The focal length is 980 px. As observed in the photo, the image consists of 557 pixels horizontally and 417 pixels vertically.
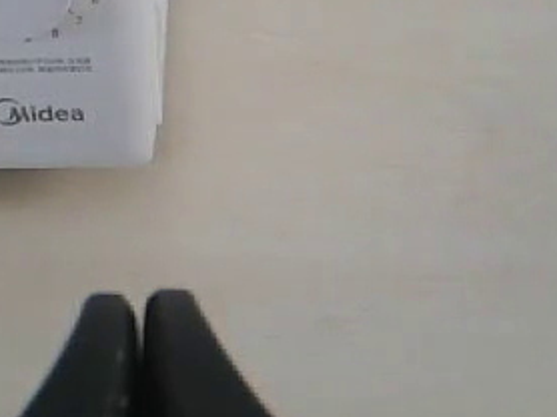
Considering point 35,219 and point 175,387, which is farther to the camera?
point 35,219

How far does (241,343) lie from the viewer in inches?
13.50

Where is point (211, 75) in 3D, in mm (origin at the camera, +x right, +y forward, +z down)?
(-31, 464, -63)

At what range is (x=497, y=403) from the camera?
1.079 feet

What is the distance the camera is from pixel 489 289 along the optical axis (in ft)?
1.198

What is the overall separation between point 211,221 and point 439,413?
0.113 m

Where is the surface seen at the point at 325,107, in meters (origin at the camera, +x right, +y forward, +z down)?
(0.021, 0.446, -0.045)

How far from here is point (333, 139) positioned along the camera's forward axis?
42.8cm

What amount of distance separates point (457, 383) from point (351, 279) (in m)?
0.053

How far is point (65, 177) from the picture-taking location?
0.405 metres

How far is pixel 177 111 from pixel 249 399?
1.173 feet

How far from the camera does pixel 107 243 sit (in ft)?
1.235

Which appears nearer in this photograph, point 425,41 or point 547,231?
point 547,231

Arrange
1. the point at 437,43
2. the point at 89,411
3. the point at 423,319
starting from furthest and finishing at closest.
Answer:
1. the point at 437,43
2. the point at 423,319
3. the point at 89,411

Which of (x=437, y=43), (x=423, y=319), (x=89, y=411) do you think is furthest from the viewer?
(x=437, y=43)

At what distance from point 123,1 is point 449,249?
151 millimetres

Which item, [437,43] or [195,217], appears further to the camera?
[437,43]

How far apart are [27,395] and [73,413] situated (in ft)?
0.805

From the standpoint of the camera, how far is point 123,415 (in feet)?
0.303

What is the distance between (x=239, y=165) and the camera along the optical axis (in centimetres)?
41.3

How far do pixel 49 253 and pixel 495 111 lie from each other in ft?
0.669

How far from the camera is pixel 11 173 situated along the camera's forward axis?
1.330ft

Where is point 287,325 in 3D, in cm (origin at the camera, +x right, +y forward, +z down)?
(0.3, 35.0, 4.0)
